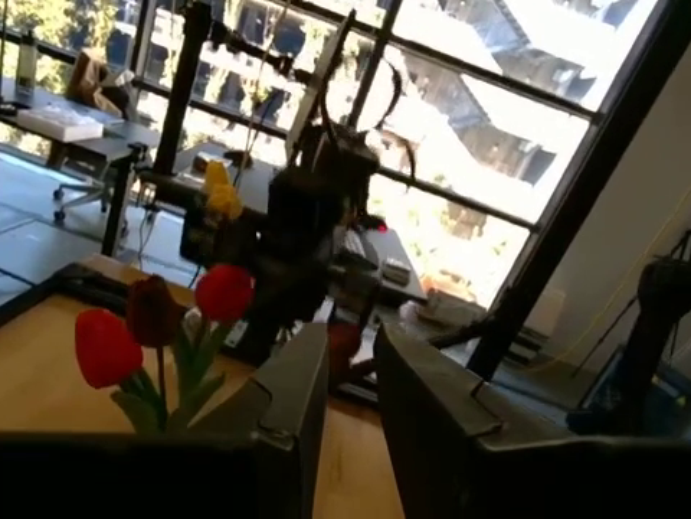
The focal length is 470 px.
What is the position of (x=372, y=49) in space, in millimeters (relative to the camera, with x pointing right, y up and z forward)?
(183, 1492, 3350)

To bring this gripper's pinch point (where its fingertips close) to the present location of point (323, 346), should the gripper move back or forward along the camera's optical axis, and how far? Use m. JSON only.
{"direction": "back", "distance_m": 0.020}

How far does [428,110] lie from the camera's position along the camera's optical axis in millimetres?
3461

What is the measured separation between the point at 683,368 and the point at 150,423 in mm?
4062

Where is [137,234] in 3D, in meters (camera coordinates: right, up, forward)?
(-1.375, 0.166, 2.970)

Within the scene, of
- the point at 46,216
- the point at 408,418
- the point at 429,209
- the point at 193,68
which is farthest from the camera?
the point at 429,209

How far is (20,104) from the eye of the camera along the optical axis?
1.938 m

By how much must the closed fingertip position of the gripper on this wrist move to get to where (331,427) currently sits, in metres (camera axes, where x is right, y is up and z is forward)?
(-0.024, -0.250, 0.638)

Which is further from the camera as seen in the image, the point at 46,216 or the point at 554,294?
the point at 554,294

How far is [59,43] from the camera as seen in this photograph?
10.329 feet

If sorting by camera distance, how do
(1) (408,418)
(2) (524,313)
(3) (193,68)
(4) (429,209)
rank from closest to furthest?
1. (1) (408,418)
2. (2) (524,313)
3. (3) (193,68)
4. (4) (429,209)

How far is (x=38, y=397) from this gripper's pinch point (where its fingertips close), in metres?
0.618

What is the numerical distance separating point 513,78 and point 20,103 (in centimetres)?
304.2

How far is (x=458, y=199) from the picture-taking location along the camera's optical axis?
12.024ft

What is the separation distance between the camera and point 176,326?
0.952 ft

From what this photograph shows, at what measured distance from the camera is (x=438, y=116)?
347.7cm

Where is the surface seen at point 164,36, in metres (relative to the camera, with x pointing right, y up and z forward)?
(-1.262, 1.552, 3.151)

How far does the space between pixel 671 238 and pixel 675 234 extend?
38 mm

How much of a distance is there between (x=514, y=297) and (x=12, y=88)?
2483 millimetres

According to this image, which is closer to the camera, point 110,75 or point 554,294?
point 110,75

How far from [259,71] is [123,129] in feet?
4.137

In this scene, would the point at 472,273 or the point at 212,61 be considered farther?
the point at 472,273

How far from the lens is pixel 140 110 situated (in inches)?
129.40

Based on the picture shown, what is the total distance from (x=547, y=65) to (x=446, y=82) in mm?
689

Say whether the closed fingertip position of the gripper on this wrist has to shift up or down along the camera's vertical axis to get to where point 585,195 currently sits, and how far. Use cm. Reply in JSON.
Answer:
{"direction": "up", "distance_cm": 10.9}

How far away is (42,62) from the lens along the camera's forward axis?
3099 mm

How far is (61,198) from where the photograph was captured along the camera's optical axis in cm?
294.9
